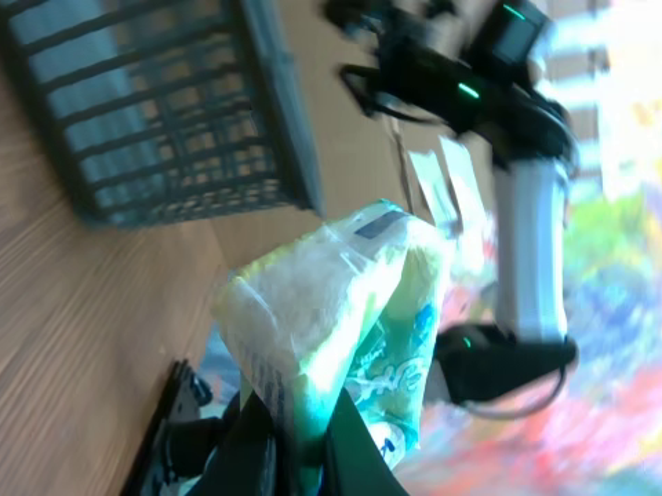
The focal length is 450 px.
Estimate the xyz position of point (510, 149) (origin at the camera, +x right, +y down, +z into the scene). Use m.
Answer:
(0.178, -0.098, 0.462)

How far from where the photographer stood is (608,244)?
1.09 meters

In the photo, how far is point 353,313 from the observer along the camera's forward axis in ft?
0.28

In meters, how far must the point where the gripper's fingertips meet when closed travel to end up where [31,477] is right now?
0.38

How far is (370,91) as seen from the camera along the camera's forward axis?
1.709 feet

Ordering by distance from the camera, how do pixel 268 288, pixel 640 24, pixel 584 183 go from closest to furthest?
1. pixel 268 288
2. pixel 640 24
3. pixel 584 183

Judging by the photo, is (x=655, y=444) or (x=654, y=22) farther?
(x=655, y=444)

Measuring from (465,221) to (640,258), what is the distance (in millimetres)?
467

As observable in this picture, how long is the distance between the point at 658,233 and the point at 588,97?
1.238ft

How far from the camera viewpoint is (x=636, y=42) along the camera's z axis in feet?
2.99

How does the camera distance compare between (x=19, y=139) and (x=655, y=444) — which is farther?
(x=655, y=444)

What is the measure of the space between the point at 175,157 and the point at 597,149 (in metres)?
0.91

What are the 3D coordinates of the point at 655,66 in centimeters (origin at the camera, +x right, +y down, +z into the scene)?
(63.7, -35.7, 92.9)

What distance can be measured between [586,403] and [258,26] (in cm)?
124.9

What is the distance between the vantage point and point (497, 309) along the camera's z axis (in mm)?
502

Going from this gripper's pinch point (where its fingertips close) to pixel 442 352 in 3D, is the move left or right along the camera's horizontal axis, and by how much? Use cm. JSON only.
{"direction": "right", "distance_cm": 12.3}

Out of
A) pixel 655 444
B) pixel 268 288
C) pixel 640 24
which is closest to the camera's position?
pixel 268 288

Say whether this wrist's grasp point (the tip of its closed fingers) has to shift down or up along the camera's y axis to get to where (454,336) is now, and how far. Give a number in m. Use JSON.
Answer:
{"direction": "down", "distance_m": 0.062}

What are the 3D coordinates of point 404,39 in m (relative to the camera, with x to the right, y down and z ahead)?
(0.077, -0.221, 0.480)

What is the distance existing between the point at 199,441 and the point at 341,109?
66.1 cm

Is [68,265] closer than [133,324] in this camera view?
Yes

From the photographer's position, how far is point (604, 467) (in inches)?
49.00

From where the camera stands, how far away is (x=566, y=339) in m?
0.49

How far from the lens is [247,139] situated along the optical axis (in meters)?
0.45

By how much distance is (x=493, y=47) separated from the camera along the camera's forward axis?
18.04 inches

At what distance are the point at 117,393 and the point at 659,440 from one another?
135.2cm

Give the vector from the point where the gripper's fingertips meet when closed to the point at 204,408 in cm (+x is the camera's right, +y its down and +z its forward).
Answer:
(-17.4, 19.8, 53.7)
